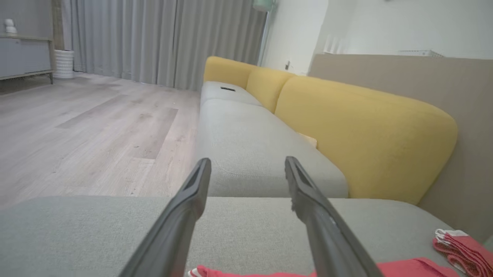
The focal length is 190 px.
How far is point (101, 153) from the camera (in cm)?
109.3
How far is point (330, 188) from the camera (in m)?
0.699
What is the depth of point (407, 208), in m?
0.574
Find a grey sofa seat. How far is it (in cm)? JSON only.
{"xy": [247, 141], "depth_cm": 78.6}
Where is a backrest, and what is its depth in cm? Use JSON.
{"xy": [386, 135], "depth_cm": 67.1}
